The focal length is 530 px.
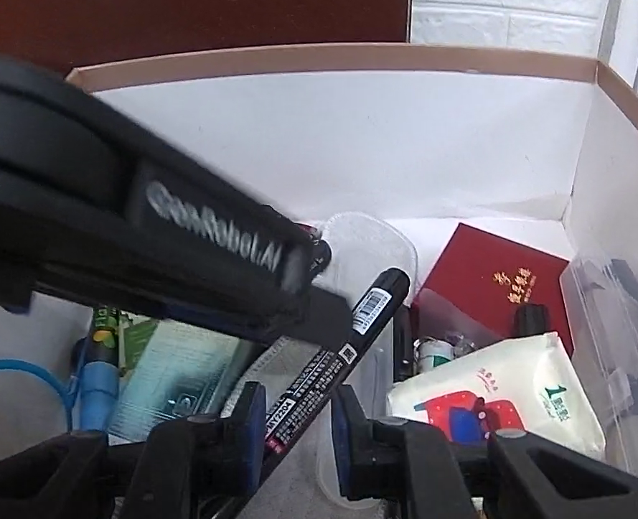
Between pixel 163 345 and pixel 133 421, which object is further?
pixel 163 345

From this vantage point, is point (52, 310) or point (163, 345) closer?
point (163, 345)

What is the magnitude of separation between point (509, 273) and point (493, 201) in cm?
8.9

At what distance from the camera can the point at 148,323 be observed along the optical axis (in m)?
0.24

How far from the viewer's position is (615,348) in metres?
0.20

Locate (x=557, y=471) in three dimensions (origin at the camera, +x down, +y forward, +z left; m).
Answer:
(0.035, 0.079, -0.041)

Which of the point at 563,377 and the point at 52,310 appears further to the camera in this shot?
the point at 52,310

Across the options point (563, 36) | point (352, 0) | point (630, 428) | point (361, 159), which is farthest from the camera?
point (563, 36)

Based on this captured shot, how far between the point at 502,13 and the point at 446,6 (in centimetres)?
5.5

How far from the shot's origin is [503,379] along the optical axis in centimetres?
18.9

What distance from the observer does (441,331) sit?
22.3cm

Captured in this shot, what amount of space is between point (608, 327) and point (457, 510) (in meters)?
0.18

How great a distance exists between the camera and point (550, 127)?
292mm

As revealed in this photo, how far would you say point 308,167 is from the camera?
1.037 ft

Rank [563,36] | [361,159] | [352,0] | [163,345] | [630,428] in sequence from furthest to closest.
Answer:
1. [563,36]
2. [352,0]
3. [361,159]
4. [163,345]
5. [630,428]

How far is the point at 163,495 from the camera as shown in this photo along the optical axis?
0.07 m

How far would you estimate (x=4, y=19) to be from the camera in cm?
38.5

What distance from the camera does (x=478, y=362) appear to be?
7.72 inches

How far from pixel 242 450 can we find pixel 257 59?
0.745 feet

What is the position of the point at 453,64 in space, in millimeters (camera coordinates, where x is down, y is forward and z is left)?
(-106, 272, -74)

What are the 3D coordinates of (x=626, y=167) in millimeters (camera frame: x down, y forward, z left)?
(-48, 242, -160)

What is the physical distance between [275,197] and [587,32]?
1.171 feet

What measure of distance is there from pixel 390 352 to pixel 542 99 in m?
0.17
